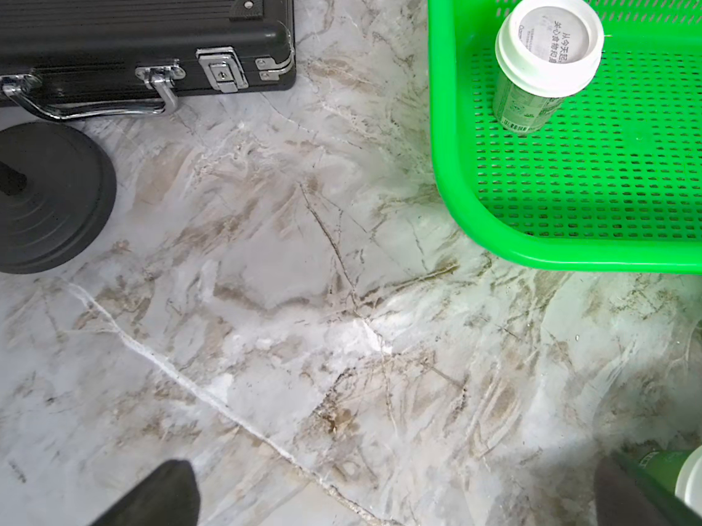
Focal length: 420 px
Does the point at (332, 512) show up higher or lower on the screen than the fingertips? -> Lower.
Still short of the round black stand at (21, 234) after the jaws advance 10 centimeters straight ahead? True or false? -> True.
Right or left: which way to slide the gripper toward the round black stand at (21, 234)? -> Left.
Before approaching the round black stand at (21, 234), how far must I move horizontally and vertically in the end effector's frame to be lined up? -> Left 26.0 centimeters, down 3.9 centimeters.
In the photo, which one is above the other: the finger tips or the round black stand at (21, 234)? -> The round black stand at (21, 234).
